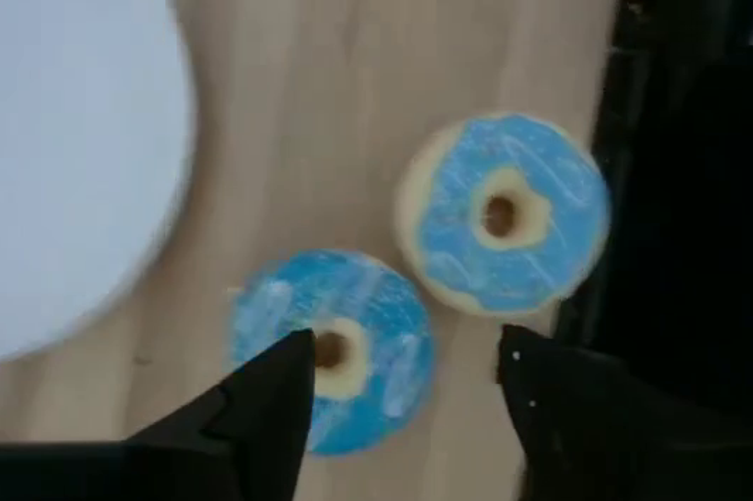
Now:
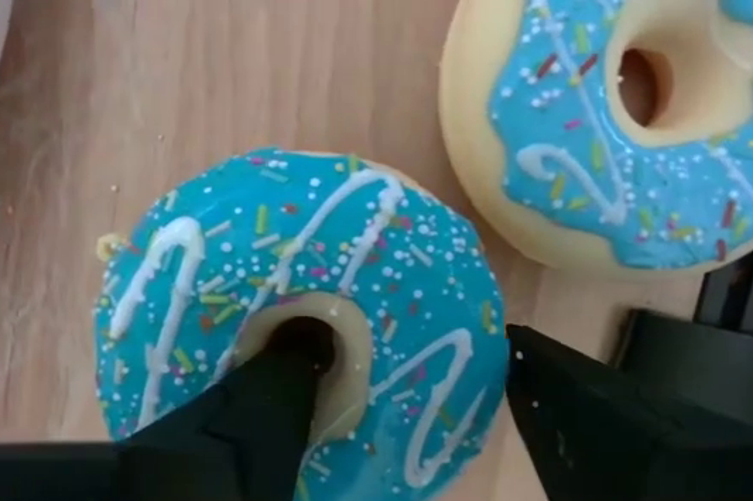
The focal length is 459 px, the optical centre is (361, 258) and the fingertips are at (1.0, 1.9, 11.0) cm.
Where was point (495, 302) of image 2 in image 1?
[424, 320]
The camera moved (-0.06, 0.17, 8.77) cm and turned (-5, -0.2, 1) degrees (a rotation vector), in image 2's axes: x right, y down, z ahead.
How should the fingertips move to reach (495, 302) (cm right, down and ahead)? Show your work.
Same point in image 1: (424, 320)
Lens distortion: small
Without the rotation = (424, 320) rotated by (5, 0.2, -1) degrees = (426, 278)
Disparity in x = 426 − 495 = -69 px
Pixels from centre = 426 − 361 = 65 px
Depth = (focal length × move right − pixels from centre × move ahead) ÷ disparity = (459 × (-0.06) − 65 × 8.77) ÷ (-69) = (-27.54 − 570.05) ÷ (-69) = -597.59 ÷ (-69) = 8.7 cm
Right of the camera = (x − centre x) × depth ÷ focal length = (495 − 361) × 8.7 ÷ 459 = 2.5 cm
Down from the camera = (y − centre y) × depth ÷ focal length = (302 − 258) × 8.7 ÷ 459 = 0.8 cm
From the fingertips = (right, down, depth) − fingertips = (2.5, 0.8, 8.7) − (1.0, 1.9, 11.0) = (1.5, -1.1, -2.3) cm
Is that point where the fingertips would close? maybe
